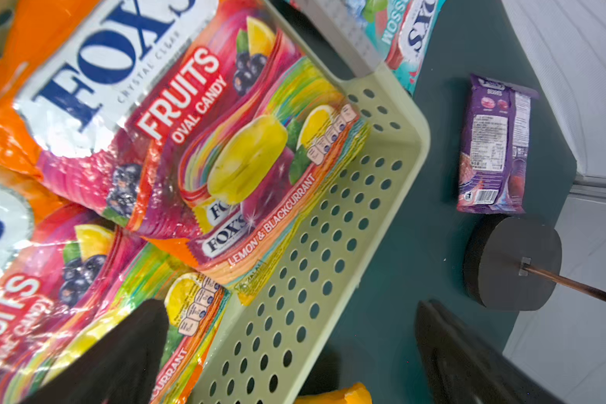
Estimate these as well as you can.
The basket at column 272, row 336 lies ahead of the gripper tips, along the gripper axis, by 2.0 inches.
The gripper's remaining advance to be level with the purple packet at column 494, row 152 is 9.2 inches.
For a straight-on approach to the basket at column 272, row 336, shift the end effector 0.4 inches to the left and 3.7 inches down.
With respect to the gripper tips, the lateral displacement of the purple packet at column 494, row 152 is 9.9 inches to the right.
